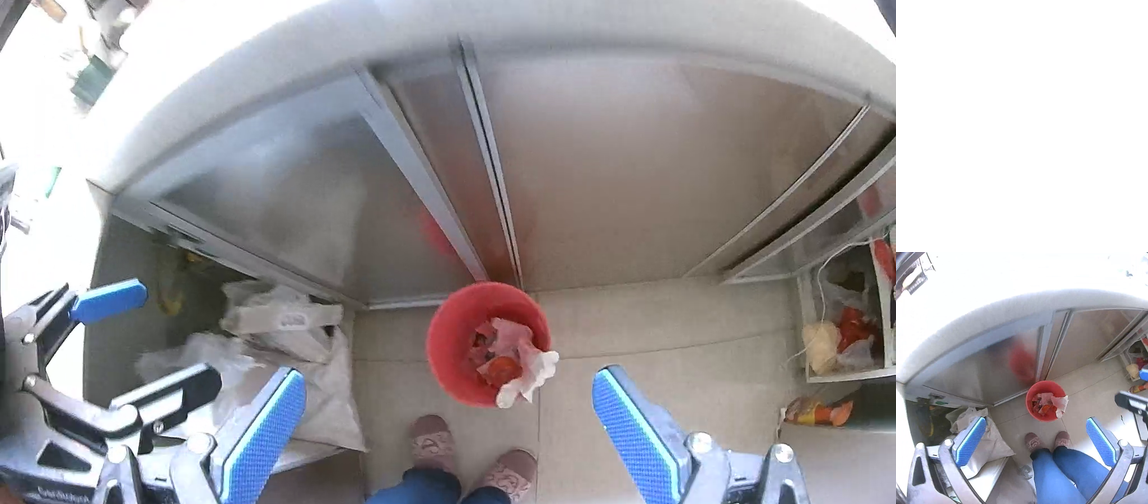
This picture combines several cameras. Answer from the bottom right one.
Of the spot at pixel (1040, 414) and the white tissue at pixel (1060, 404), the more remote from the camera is the spot at pixel (1040, 414).
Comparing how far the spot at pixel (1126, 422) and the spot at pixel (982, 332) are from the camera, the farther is the spot at pixel (1126, 422).
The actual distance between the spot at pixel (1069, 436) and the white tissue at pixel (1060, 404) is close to 0.334 m.
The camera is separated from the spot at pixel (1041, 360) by 0.362 m.
